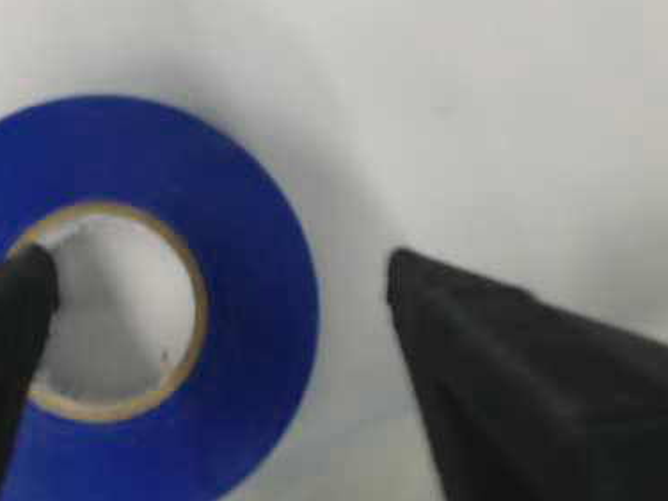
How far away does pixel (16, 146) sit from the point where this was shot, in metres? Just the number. 0.199
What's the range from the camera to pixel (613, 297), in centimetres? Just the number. 22.9
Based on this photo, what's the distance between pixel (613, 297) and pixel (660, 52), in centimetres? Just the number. 4.9
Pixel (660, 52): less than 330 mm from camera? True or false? true
